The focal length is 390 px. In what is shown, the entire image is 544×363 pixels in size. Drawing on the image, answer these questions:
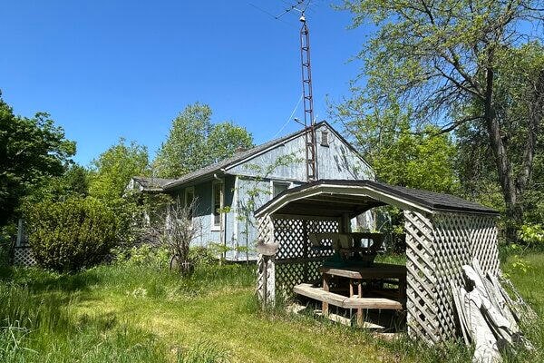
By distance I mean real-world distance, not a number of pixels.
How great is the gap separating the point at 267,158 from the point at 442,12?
9.35 m

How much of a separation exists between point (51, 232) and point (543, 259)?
14684mm

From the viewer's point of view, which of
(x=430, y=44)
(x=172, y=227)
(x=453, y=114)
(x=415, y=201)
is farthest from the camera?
(x=453, y=114)

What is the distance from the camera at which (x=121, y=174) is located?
2328cm

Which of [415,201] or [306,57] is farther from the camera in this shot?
[306,57]

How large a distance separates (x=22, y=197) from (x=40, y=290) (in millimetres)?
10056

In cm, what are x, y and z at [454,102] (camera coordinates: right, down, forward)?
(807, -350, 1730)

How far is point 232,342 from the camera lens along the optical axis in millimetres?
5449

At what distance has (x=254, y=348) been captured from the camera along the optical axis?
522 centimetres

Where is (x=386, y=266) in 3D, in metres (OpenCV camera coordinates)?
(2.24, 1.66, 7.66)

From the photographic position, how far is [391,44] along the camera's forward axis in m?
16.8

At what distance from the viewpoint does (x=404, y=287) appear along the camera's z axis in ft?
22.0

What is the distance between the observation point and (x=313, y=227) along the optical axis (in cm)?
911

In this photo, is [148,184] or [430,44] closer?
[430,44]

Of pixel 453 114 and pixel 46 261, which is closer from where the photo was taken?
pixel 46 261

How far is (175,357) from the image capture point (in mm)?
4633

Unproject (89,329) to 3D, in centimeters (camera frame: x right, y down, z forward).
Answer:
(-228, 185, 488)

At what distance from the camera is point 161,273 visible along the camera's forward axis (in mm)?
9422

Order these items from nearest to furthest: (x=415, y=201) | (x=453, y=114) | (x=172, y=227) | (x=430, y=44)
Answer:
(x=415, y=201) → (x=172, y=227) → (x=430, y=44) → (x=453, y=114)

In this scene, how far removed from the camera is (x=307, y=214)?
8742 mm

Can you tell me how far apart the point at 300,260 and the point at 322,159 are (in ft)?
32.1

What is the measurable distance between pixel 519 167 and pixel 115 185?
66.8 ft

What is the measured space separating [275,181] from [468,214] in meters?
10.6
